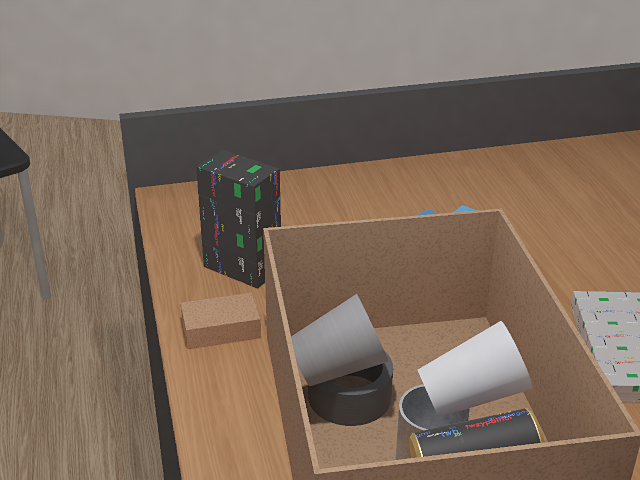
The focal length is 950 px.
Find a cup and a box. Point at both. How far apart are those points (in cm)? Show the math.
Cup: pixel (338, 344), depth ≈ 104.1 cm
Box: pixel (237, 214), depth ≈ 127.9 cm
Offset across the image ≈ 19.9 cm
Depth offset = 127.9 - 104.1 = 23.8 cm
Total distance = √(offset across the image² + depth offset²) = √(19.9² + 23.8²) = 31.0 cm
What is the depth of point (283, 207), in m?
1.514
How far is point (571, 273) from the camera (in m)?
1.363
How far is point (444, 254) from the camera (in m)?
1.203
